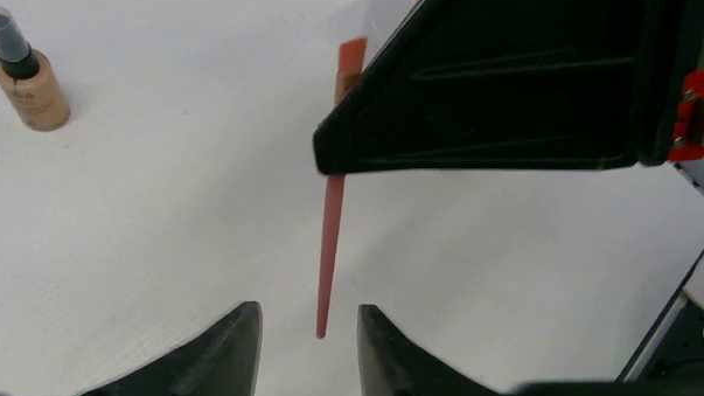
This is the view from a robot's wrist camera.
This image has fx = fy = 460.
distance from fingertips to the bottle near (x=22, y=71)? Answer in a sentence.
The gap from the gripper tips to the bottle near (x=22, y=71) is around 0.292 m.
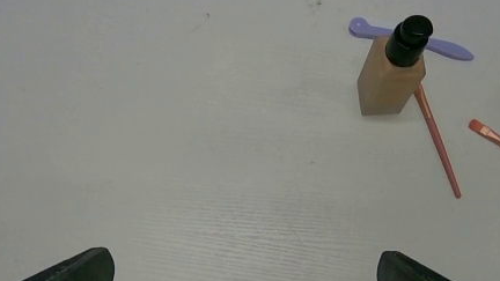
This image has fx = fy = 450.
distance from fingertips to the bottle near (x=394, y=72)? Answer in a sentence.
The gap from the gripper tips to the bottle near (x=394, y=72) is around 0.203 m.
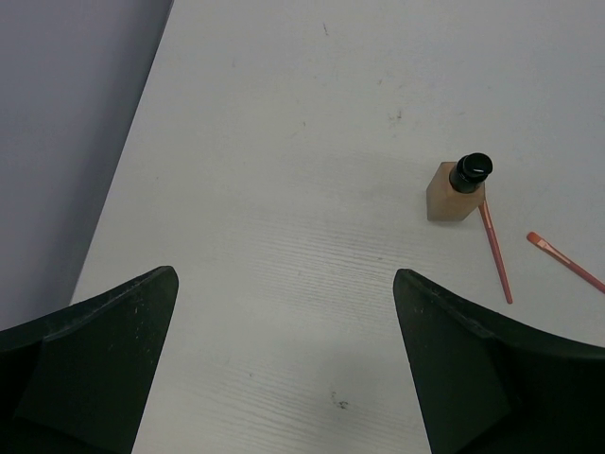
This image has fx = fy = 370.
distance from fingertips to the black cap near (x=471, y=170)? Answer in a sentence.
The gap from the gripper tips to the black cap near (x=471, y=170) is around 0.167 m.
